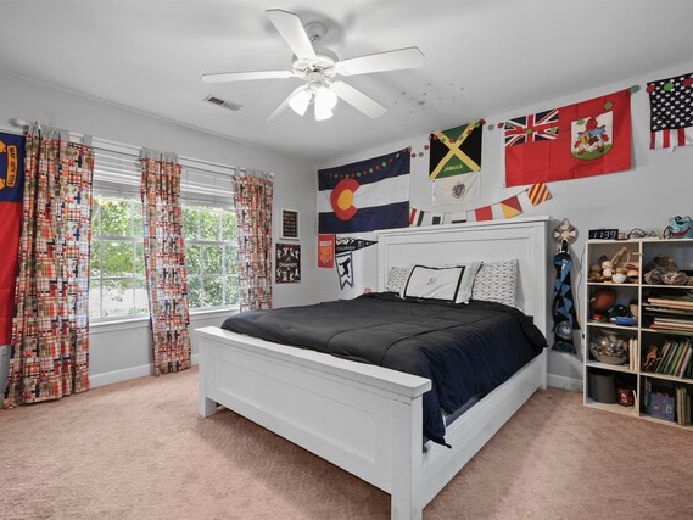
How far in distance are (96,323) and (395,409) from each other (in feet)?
9.51

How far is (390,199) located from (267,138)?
1561 mm

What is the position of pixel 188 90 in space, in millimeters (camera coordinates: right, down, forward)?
(-1292, -1380, 2931)

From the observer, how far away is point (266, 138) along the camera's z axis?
4028 millimetres

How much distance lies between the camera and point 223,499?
1.64 m

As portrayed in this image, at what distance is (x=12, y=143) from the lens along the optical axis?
268cm

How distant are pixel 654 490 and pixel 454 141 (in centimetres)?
308

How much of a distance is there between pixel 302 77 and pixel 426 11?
30.8 inches

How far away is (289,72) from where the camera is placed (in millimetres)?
2113

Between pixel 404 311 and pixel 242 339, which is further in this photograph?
pixel 404 311

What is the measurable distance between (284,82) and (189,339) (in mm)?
2570

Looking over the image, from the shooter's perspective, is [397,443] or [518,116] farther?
[518,116]

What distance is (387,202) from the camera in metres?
4.28

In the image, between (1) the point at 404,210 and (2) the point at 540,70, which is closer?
(2) the point at 540,70

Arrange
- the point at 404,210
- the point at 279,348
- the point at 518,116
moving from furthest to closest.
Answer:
the point at 404,210, the point at 518,116, the point at 279,348

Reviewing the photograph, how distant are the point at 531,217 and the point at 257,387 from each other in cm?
260

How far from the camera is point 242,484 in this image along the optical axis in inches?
68.8

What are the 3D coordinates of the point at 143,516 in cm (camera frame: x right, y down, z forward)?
(-87, 109, 153)

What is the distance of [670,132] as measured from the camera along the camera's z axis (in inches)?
104

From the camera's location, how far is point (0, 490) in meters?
1.70

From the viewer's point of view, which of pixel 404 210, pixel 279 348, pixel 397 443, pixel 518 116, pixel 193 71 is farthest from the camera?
pixel 404 210

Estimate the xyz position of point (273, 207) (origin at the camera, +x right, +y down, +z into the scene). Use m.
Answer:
(-0.91, -0.65, 4.50)

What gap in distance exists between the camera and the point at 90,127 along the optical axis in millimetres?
3058
